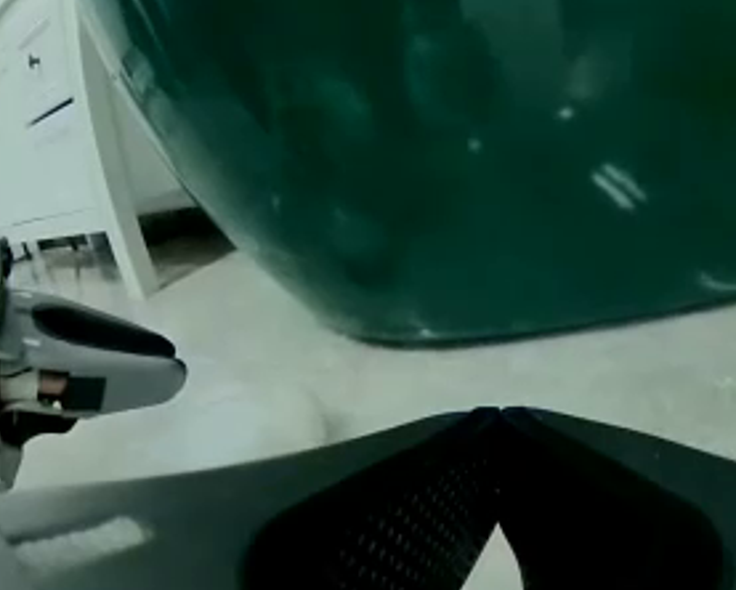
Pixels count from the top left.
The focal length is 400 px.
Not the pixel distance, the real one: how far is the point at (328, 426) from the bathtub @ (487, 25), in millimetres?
343 millimetres.
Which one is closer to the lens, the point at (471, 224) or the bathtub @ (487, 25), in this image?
The bathtub @ (487, 25).
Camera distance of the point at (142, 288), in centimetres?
86.7 centimetres.
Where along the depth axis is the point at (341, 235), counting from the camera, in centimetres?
36.1 centimetres.
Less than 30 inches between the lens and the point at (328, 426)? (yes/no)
Yes.
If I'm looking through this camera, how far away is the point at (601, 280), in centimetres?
32.3 centimetres.
